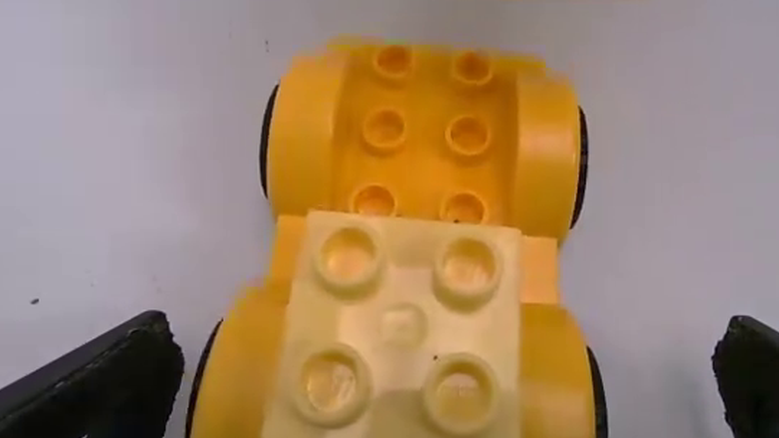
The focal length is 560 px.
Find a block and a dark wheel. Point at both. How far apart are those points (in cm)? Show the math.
Block: at (396, 388), depth ≈ 7.1 cm
Dark wheel: at (205, 356), depth ≈ 8.3 cm
Offset across the image ≈ 3.0 cm
Depth offset = 8.3 − 7.1 = 1.2 cm
Distance = √(offset across the image² + depth offset²) = √(3.0² + 1.2²) = 3.2 cm
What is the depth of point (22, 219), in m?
0.119
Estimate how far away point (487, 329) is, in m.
0.076
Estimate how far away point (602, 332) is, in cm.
11.4
